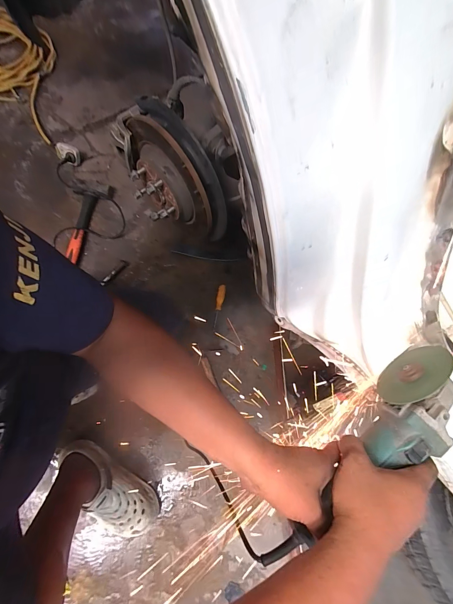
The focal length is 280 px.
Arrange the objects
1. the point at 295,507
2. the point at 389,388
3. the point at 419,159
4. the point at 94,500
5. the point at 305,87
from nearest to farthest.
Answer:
1. the point at 305,87
2. the point at 419,159
3. the point at 295,507
4. the point at 389,388
5. the point at 94,500

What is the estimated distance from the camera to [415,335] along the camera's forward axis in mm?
404

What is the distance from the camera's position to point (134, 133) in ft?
2.037

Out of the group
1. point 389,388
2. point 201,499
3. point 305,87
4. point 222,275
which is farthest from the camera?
point 222,275

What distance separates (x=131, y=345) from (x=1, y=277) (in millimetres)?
143

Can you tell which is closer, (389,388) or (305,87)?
(305,87)

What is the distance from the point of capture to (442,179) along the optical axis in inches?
11.02

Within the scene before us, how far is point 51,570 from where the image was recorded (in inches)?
17.73

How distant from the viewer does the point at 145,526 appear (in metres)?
0.686

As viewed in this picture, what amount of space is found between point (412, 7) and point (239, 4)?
4.56 inches

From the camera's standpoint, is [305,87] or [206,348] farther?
[206,348]

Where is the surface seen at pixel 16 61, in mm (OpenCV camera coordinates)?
(-736, -837, 986)

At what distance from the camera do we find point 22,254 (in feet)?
0.757

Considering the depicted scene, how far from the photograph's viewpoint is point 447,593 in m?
0.624

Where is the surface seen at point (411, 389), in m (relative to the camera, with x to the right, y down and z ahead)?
(0.221, 0.105, 0.345)

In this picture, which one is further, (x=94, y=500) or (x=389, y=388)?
(x=94, y=500)

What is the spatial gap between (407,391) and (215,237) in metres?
0.524

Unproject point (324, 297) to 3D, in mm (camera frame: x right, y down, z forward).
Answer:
(125, -5, 369)

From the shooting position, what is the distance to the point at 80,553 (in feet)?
2.309

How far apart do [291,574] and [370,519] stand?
0.089 metres

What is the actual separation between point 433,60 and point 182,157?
16.33 inches

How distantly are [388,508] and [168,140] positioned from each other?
618 millimetres

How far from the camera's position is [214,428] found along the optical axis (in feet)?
1.043
